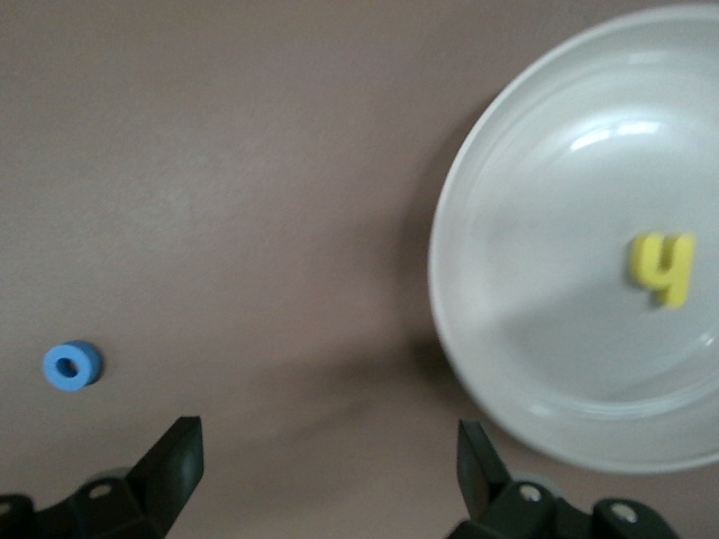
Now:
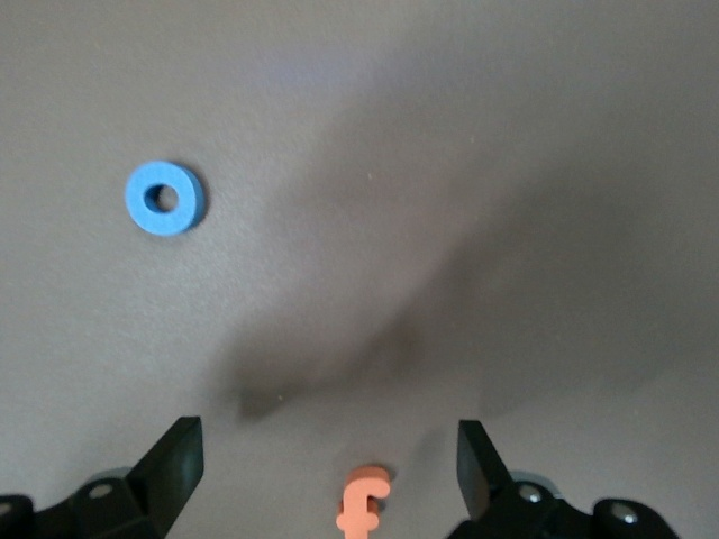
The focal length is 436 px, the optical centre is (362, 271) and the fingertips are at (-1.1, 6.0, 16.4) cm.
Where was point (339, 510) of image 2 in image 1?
out of view
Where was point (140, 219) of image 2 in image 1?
[53, 381]
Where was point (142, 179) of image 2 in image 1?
[52, 356]
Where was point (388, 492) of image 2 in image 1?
out of view
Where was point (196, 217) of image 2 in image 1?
[92, 377]
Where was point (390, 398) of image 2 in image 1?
out of view
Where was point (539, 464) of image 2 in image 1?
out of view
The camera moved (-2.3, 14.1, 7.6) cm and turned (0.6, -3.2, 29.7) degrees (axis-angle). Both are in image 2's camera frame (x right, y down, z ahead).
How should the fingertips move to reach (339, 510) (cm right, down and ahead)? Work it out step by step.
Match in image 1: out of view, so can't triangulate
Estimated depth ≈ 17.3 cm
Right of the camera = (x - centre x) × depth / focal length = (339 - 362) × 17.3 / 436 = -0.9 cm
Down from the camera = (y - centre y) × depth / focal length = (510 - 271) × 17.3 / 436 = 9.5 cm
Offset = (right, down, depth) - fingertips = (-0.9, 9.5, 17.3) - (-1.1, 6.0, 16.4) = (0.2, 3.5, 0.9) cm
If I closed now, would that point be between the fingertips? no
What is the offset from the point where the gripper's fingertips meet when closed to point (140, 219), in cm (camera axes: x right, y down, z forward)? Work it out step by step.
Match in image 1: (53, 381)
Lens distortion: small
Without the rotation = (53, 381) rotated by (-0.6, 3.2, -29.7) degrees = (178, 511)
Parallax in y = 511 - 219 = 292 px
Pixels from centre = 511 - 271 = 240 px
Depth = (focal length × move down - pixels from centre × move ahead) / parallax = (436 × 14.1 - 240 × 7.6) / 292 = (6147.6 - 1824) / 292 = 4323.6 / 292 = 14.8 cm
Right of the camera = (x - centre x) × depth / focal length = (140 - 362) × 14.8 / 436 = -7.5 cm
Down from the camera = (y - centre y) × depth / focal length = (219 - 271) × 14.8 / 436 = -1.8 cm
Offset = (right, down, depth) - fingertips = (-7.5, -1.8, 14.8) - (-1.1, 6.0, 16.4) = (-6.4, -7.8, -1.6) cm
If I closed now, would that point be between the fingertips? no
